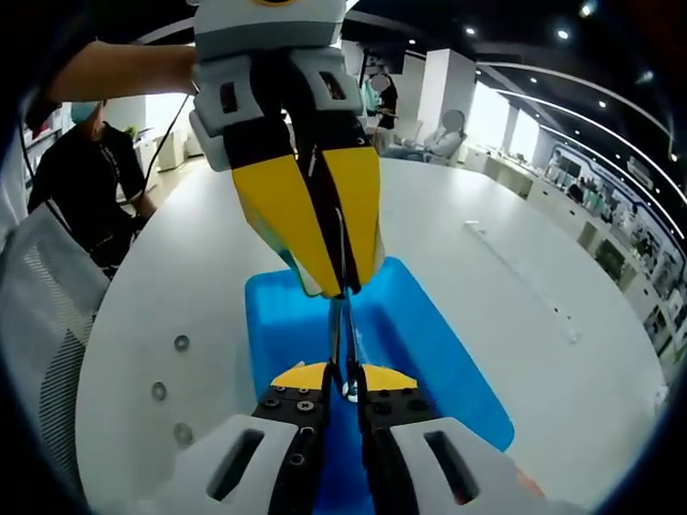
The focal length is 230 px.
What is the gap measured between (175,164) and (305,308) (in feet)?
13.568

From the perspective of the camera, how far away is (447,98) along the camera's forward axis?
2.849 meters

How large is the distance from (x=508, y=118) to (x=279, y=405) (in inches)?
233.28

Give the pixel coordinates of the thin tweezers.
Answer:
(344, 327)

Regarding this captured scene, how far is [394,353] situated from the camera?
6.68 inches

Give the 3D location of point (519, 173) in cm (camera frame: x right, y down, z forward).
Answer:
(224.3, -116.1, 214.2)

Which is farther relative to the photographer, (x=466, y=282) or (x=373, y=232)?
(x=466, y=282)

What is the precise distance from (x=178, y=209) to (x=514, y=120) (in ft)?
19.954

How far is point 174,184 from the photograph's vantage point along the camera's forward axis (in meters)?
2.245

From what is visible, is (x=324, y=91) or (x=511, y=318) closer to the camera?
(x=324, y=91)

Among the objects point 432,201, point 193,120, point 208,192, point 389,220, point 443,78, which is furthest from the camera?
point 443,78

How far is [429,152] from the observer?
77.78 inches

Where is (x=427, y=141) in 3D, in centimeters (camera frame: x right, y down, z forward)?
(86.0, -127.9, 203.2)

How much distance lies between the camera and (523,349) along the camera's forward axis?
174 mm

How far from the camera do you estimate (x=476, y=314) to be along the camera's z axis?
211 millimetres

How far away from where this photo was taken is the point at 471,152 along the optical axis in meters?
2.564

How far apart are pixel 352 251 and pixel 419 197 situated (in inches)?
16.82

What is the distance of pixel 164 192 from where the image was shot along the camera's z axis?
203.0cm
